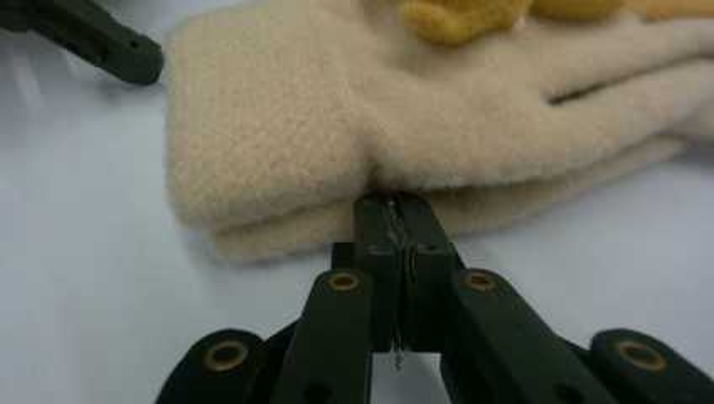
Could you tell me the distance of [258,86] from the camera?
0.107 m

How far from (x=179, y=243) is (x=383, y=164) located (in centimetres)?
7.9

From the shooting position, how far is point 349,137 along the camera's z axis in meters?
0.101

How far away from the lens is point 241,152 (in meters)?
0.097

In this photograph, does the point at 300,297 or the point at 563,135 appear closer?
the point at 563,135

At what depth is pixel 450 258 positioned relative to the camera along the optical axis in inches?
2.87

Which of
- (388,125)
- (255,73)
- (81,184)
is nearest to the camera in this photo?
(388,125)

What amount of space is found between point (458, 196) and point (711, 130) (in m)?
0.099

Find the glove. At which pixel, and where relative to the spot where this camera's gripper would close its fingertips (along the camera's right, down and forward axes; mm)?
[337, 108], offset (-14, -33, -9)

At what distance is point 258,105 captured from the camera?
0.340 ft

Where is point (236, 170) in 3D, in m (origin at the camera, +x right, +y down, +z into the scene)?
(-0.031, -0.008, 0.096)

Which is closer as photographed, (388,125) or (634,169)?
(388,125)

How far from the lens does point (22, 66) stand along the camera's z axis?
0.555ft

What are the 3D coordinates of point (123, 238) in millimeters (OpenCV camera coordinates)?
(-80, 13, 125)

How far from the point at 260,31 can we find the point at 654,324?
0.459 ft

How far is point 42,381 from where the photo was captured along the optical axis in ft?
0.343

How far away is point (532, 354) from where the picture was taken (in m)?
0.052

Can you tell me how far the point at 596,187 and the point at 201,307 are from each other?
4.94 inches
